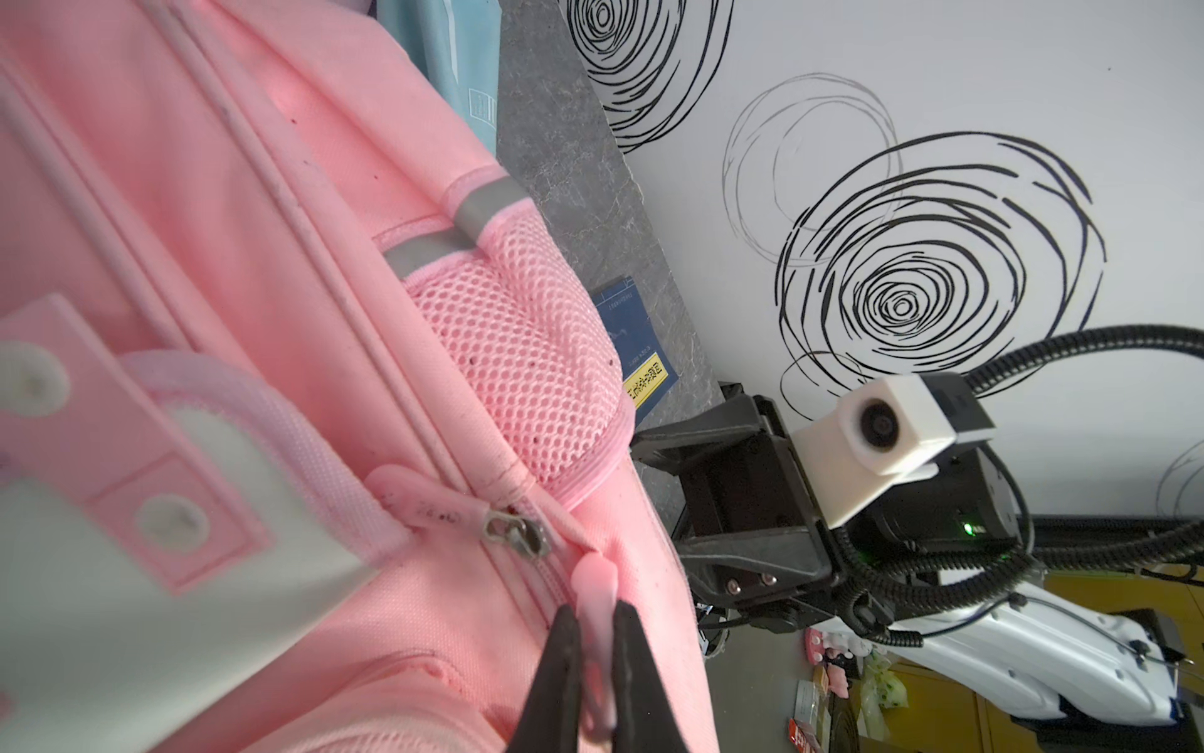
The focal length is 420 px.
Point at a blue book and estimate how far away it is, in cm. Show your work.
Pixel: (634, 345)
Opposite edges: (614, 280), (658, 402)
Size in pixels = sqrt((658 - 614)^2 + (402 - 280)^2) = 130 px
Real size: about 13.5 cm
Depth = focal length * real size / size in pixels = 420 * 13.5 / 130 = 43.6 cm
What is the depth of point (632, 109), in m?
0.562
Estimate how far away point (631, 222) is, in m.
0.523
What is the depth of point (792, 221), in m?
0.533
